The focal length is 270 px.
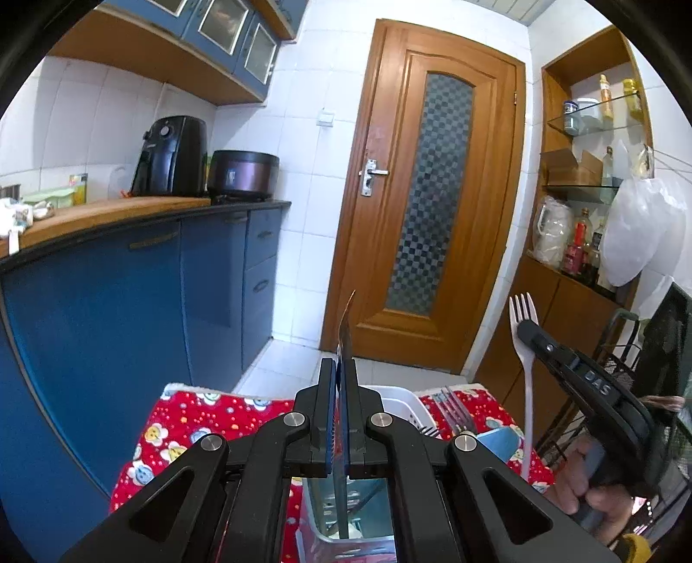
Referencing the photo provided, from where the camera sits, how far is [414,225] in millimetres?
1226

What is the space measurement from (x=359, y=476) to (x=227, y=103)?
1593 millimetres

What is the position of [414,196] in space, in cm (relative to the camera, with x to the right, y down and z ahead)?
(35.2, -47.6, 117.8)

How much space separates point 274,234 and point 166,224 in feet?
2.506

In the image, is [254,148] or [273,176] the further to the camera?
[254,148]

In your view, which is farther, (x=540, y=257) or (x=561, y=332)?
(x=540, y=257)

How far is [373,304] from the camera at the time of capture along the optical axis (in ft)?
4.514

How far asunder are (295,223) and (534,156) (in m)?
1.323

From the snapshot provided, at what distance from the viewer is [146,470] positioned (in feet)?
0.661

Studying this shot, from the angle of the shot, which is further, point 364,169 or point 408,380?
point 408,380

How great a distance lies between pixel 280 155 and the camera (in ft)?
3.893

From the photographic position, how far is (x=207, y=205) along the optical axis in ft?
2.050

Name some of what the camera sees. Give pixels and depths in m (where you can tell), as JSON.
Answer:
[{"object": "knife", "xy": [346, 328]}, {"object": "white plastic fork", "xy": [523, 346], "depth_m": 0.181}, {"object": "red cloth", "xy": [194, 420], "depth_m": 0.296}, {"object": "wooden door", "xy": [426, 190], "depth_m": 1.161}, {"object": "white tray", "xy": [399, 402], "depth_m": 0.318}, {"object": "blue cup", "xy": [501, 439], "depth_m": 0.192}]

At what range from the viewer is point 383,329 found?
1418mm

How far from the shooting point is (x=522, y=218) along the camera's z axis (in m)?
1.107

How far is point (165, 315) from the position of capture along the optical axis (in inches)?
21.79

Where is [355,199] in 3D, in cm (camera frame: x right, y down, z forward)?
(7.1, -45.8, 120.6)

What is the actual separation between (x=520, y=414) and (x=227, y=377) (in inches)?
47.93
